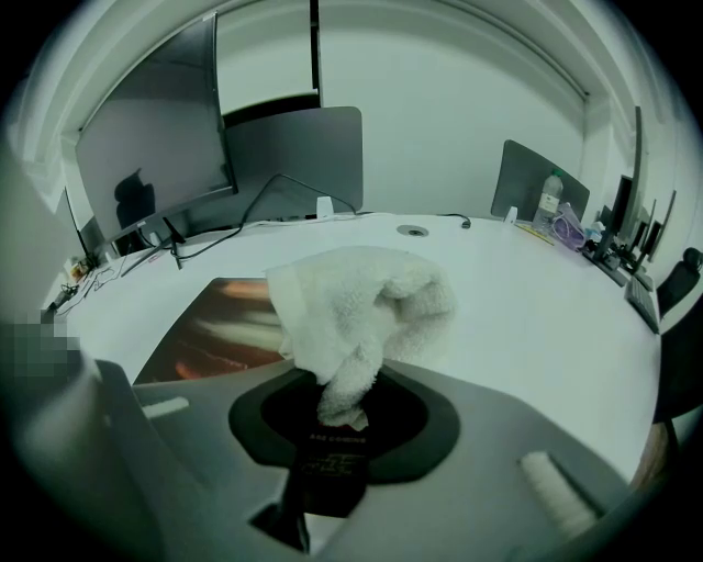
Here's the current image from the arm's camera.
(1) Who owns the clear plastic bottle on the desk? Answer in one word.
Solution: Unknown
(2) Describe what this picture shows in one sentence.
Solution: A fisheye view from a gripper shows a white towel held above a white office desk, with monitors, cables and a bottle around it.
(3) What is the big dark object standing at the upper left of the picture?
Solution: It is a computer monitor.
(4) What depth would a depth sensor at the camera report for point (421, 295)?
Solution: Depth: 0.102 metres.
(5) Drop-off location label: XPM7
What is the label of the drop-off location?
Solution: The drop-off location label is XPM7.
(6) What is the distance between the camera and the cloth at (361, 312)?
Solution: The camera is 0.085 metres from the cloth at (361, 312).
